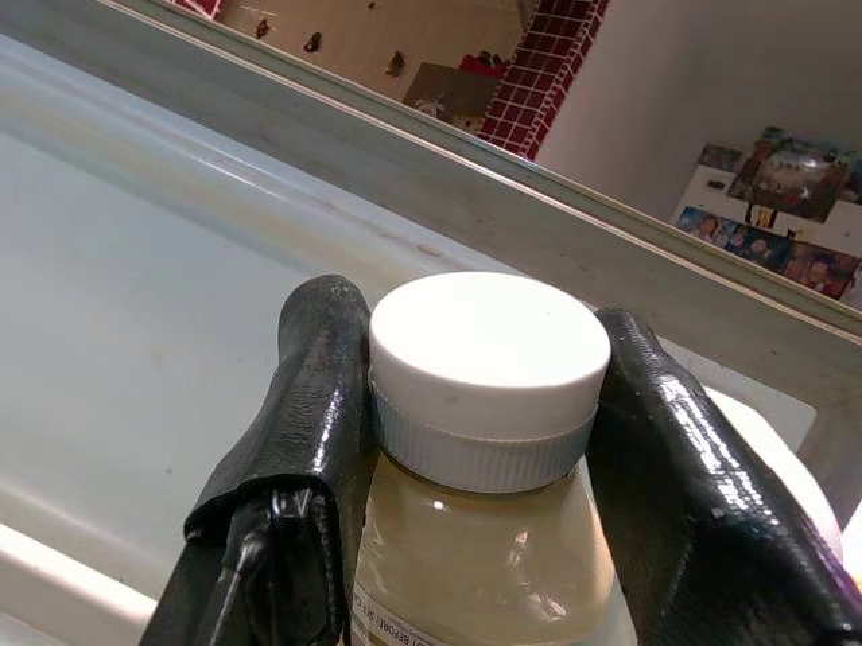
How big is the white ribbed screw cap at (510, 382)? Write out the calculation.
Real size ~ 3.1 cm
Opposite edges: (372, 382), (601, 382)
Apparent size = 601 - 372 = 229 px
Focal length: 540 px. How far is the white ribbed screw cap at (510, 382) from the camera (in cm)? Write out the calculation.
Distance = focal length * real size / apparent size = 540 * 3.1 / 229 = 7.3 cm
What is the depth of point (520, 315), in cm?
8.3
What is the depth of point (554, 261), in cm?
20.3
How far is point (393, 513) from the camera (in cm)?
7.8
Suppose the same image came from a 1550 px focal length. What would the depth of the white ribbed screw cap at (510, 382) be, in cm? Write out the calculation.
Distance = focal length * real size / apparent size = 1550 * 3.1 / 229 = 21.0 cm
